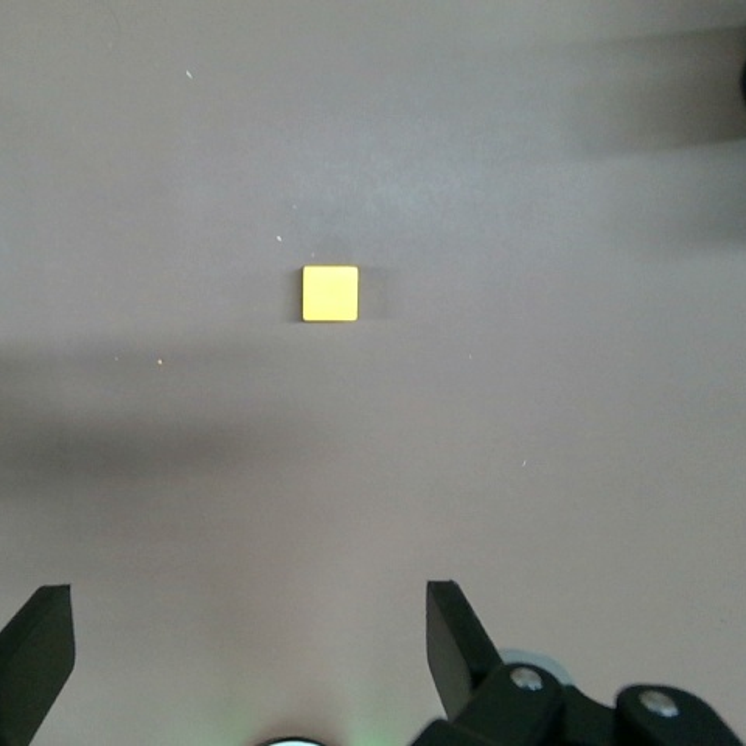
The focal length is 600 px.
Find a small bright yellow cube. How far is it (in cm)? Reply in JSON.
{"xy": [328, 286], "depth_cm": 54.8}
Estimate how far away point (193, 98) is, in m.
0.56
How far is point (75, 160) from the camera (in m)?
0.58
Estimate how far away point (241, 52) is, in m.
0.55
